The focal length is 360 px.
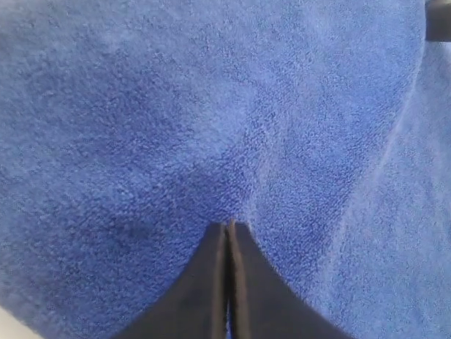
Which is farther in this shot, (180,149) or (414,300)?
(414,300)

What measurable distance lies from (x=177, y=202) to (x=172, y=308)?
60 mm

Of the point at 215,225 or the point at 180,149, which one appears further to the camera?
the point at 180,149

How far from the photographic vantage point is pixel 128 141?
124 mm

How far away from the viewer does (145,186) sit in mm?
123

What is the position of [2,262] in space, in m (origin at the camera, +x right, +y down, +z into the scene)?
(-0.061, 0.025, 0.100)

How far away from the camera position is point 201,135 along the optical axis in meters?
0.138

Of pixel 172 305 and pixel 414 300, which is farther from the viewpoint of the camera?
pixel 414 300

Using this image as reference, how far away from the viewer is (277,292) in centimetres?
7.8

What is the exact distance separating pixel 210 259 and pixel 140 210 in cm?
4.0

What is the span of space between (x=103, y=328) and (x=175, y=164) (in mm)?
56

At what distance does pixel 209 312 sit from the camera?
70 millimetres

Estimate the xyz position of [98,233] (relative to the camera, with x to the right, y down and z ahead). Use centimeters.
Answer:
(-4.0, 2.0, 11.4)

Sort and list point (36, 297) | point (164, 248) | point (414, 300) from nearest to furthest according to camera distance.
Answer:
point (36, 297), point (164, 248), point (414, 300)

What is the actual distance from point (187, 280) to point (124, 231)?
0.043m

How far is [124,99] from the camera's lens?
0.125m

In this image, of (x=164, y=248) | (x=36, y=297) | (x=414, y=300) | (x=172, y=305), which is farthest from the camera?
(x=414, y=300)

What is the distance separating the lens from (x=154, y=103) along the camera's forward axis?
13.1cm

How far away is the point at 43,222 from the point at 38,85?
4.2cm

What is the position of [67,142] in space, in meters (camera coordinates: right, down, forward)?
(-0.050, -0.009, 0.114)

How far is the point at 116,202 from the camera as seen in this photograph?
0.117 metres

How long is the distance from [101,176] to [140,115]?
0.026 m

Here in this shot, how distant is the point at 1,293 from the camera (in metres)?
0.099
